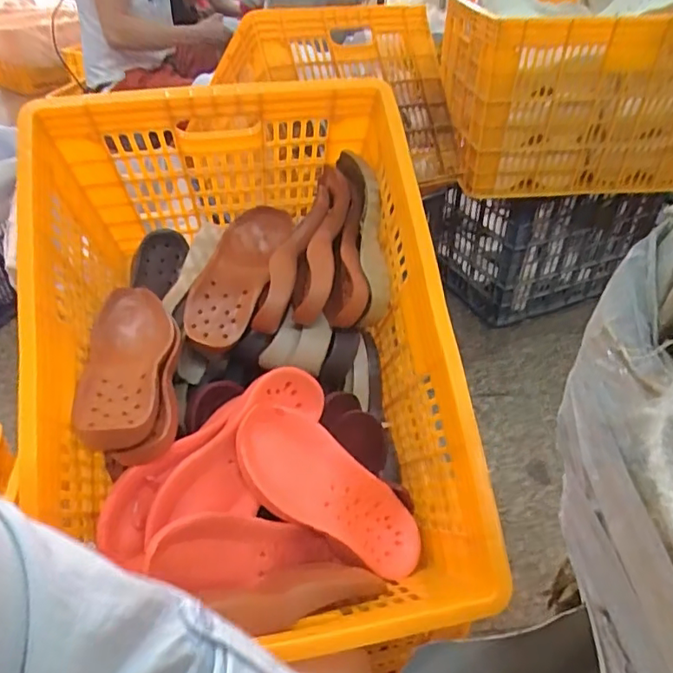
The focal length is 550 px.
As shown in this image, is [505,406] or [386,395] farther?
[505,406]

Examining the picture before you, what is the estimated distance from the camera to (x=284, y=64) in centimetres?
111.2

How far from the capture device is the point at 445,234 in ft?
5.763

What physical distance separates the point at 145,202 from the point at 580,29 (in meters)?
0.910

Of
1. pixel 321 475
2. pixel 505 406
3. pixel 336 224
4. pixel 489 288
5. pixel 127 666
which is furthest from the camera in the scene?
pixel 489 288

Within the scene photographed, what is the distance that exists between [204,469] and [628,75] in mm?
1152

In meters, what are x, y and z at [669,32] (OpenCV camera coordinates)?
(0.663, -0.604, 1.099)

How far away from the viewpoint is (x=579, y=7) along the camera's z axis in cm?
125.3

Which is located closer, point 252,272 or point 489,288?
point 252,272

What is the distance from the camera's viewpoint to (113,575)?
24.5cm

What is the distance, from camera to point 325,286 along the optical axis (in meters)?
0.775

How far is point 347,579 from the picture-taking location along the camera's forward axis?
628 mm

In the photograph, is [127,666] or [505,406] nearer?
[127,666]

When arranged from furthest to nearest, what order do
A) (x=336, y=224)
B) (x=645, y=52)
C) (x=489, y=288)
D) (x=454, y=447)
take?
1. (x=489, y=288)
2. (x=645, y=52)
3. (x=336, y=224)
4. (x=454, y=447)

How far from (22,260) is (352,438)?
449mm

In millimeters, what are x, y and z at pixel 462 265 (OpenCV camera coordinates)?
(395, -221, 1733)

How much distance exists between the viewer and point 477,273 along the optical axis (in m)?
1.701

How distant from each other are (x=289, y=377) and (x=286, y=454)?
0.104m

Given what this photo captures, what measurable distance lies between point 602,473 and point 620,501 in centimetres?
1.3

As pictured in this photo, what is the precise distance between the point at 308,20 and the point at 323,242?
2.274 ft

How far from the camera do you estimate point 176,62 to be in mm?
1882

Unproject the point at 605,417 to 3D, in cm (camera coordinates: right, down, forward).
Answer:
(10.6, 3.2, 21.7)

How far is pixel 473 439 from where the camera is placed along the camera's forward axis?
616 mm
